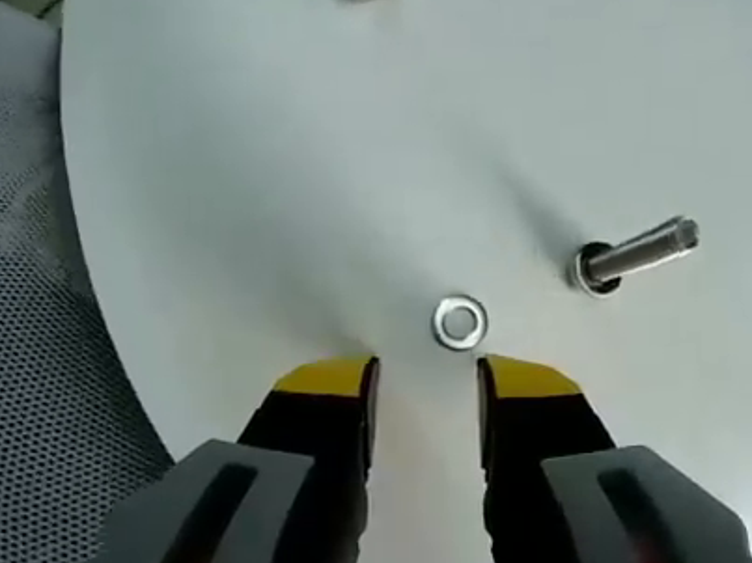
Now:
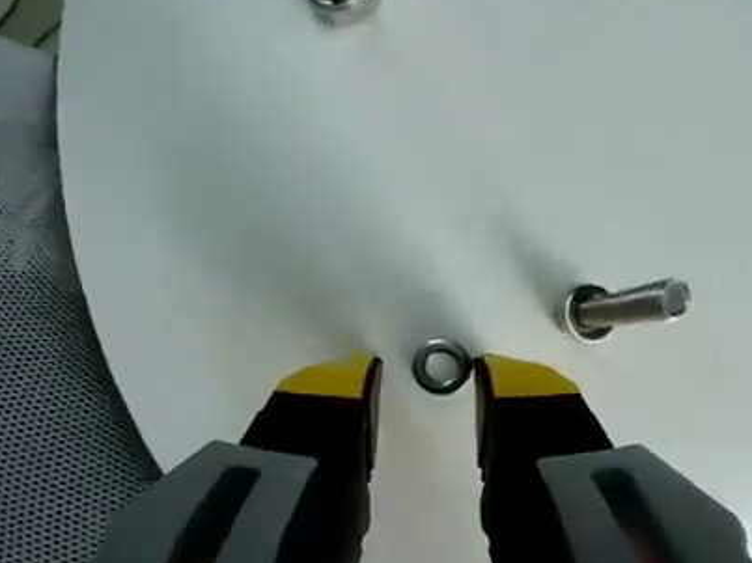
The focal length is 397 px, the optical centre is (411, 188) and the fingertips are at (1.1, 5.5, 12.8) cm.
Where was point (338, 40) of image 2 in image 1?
[356, 15]
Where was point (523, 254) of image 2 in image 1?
[533, 214]
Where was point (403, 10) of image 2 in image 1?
out of view
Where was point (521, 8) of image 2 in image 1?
out of view
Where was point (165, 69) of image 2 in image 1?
[178, 38]
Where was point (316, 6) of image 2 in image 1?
out of view
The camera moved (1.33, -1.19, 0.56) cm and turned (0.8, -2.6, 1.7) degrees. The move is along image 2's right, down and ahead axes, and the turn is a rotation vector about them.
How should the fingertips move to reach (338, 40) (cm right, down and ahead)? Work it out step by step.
Match in image 1: (356, 15)
Lens distortion: small
Corrected for the turn = (356, 15) rotated by (-0.8, 2.6, -1.7) degrees = (370, 24)
Parallax in x = 370 - 338 = 32 px
Pixels from centre = 370 - 411 = -41 px
Depth = (focal length * move right - pixels from centre * move ahead) / parallax = (397 * 1.33 - (-41) * 0.56) / 32 = (528.01 - (-22.96)) / 32 = 550.97 / 32 = 17.2 cm
Right of the camera ~ -3.4 cm
Down from the camera ~ -6.9 cm
Offset = (right, down, depth) - fingertips = (-3.4, -6.9, 17.2) - (1.1, 5.5, 12.8) = (-4.5, -12.4, 4.4) cm
Between the fingers? no
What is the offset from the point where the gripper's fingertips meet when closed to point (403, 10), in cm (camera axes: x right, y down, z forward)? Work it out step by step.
Match in image 1: out of view, so can't triangulate
Depth by eye ~ 18.4 cm
Right of the camera ~ -0.4 cm
Down from the camera ~ -8.9 cm
Offset = (right, down, depth) - fingertips = (-0.4, -8.9, 18.4) - (1.1, 5.5, 12.8) = (-1.5, -14.4, 5.6) cm
Between the fingers? no
